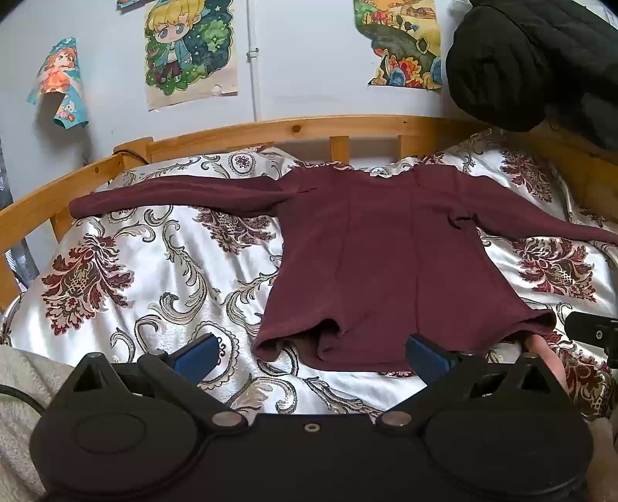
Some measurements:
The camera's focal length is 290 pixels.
which is nearer, the surface at (197,225) or the surface at (339,44)
Return JSON.
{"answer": "surface at (197,225)"}

which is nearer, the surface at (314,203) or the surface at (312,334)
Return JSON.
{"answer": "surface at (312,334)"}

which is nearer, the surface at (124,324) or the surface at (124,177)
Return JSON.
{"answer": "surface at (124,324)"}

Is the surface at (451,81) less than 0.3m from the camera? Return JSON.
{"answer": false}

